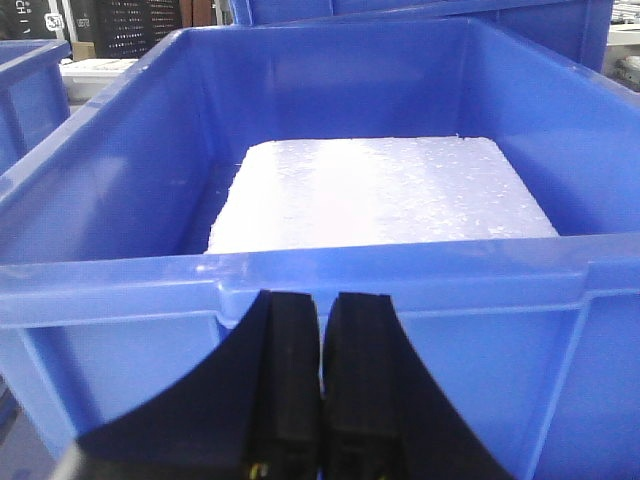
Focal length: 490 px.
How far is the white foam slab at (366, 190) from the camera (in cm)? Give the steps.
Actual size ≈ 23.7 cm
Opposite edges: (227, 198), (523, 183)
Size in the image = √((523 − 227)² + (198 − 183)²) = 296 px
Depth = focal length × actual size ÷ size in the image = 490 × 23.7 ÷ 296 = 39.2 cm
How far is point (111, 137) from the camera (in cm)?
31.7
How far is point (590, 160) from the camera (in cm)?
32.4
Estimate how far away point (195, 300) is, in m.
0.154
